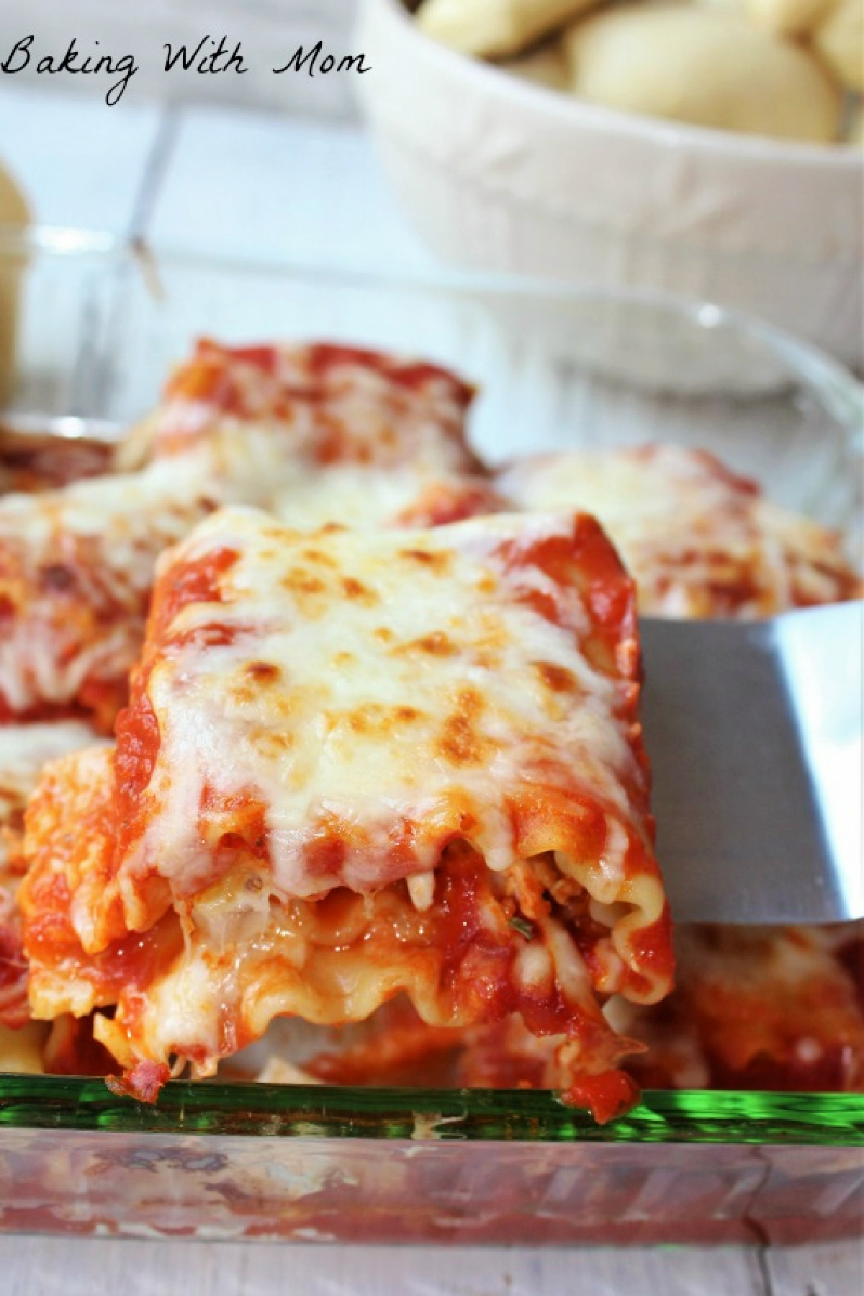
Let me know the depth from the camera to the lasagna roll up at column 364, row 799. approximately 11.1 in
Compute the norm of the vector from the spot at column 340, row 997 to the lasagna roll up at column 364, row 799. approximately 1.1 in
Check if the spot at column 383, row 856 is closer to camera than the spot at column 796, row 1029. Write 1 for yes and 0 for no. 1
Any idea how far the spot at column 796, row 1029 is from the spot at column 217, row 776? approximately 4.0 in
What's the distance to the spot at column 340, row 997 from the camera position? approximately 11.4 in
